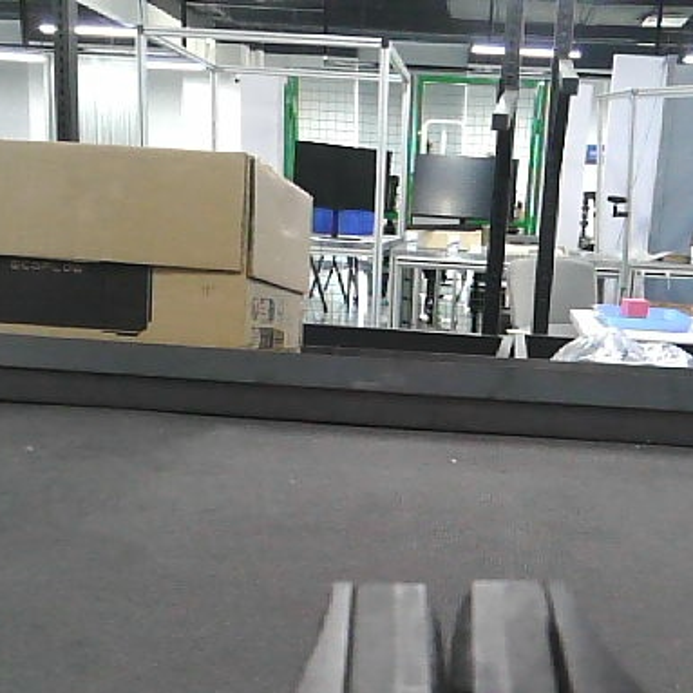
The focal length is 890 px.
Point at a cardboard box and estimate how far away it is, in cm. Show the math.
Pixel: (187, 308)
Endpoints: (82, 336), (87, 264)
Span in the image = sqrt((87 - 82)^2 + (336 - 264)^2) = 72 px
Physical span: about 7.9 cm
Distance = focal length * physical span / span in the image = 890 * 7.9 / 72 = 97.7 cm
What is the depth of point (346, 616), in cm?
10.5
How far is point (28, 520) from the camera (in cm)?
66.4
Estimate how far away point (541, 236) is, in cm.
187.5
